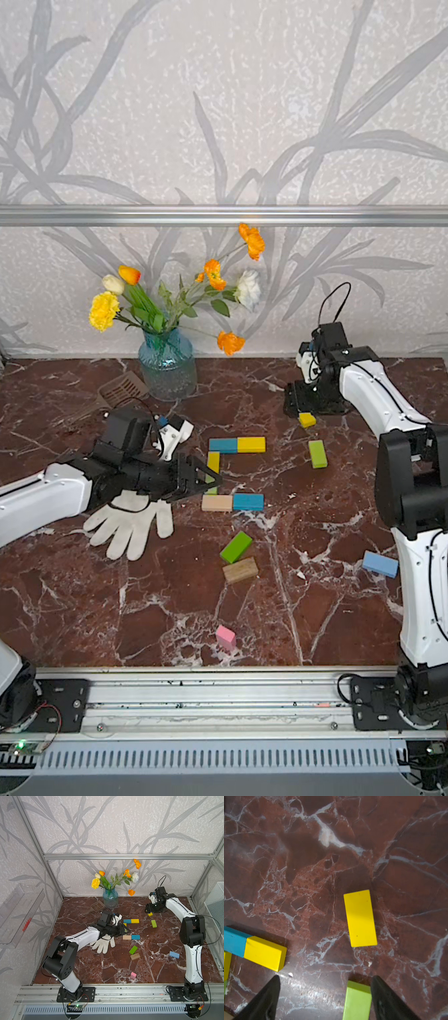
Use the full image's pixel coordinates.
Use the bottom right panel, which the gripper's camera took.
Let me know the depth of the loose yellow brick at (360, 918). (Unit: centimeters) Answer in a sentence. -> The camera sees the loose yellow brick at (360, 918) at a depth of 15.1cm.
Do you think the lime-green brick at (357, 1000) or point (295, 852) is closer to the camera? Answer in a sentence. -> Checking the lime-green brick at (357, 1000) against point (295, 852), the one with less depth is the lime-green brick at (357, 1000).
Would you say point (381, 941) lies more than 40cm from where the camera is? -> no
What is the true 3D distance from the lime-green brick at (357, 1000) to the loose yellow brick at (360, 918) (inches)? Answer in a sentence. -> The vector from the lime-green brick at (357, 1000) to the loose yellow brick at (360, 918) has a length of 3.6in.
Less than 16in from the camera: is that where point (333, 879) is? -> yes
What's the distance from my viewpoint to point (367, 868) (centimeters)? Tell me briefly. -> The distance from the camera to point (367, 868) is 16.3cm.
